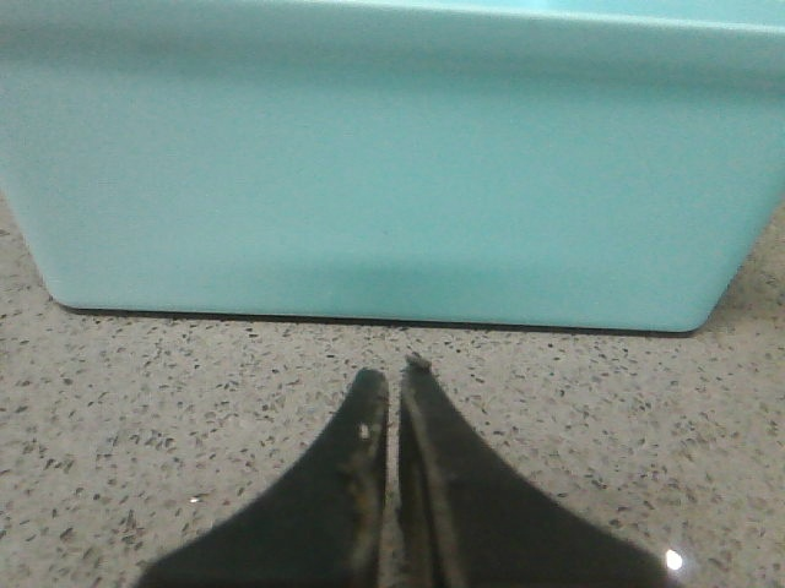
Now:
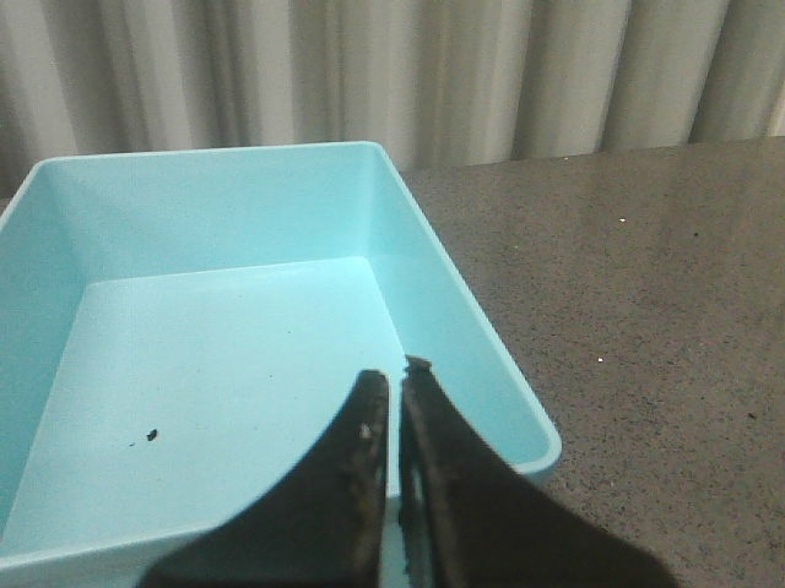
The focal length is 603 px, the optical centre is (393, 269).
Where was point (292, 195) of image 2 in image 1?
out of view
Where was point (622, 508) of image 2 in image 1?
out of view
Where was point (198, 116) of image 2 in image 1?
out of view
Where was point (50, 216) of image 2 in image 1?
out of view
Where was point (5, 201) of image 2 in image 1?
out of view
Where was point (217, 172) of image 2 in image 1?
out of view
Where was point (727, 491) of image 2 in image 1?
out of view
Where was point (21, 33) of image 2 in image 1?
out of view
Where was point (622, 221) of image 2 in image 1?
out of view
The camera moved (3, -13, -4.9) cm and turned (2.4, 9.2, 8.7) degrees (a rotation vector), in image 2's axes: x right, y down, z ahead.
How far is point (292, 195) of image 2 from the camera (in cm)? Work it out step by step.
In image 1: out of view, so can't triangulate
Estimated depth ≈ 46.0 cm
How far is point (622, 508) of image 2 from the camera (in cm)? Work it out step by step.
In image 1: out of view, so can't triangulate
Estimated depth ≈ 31.2 cm
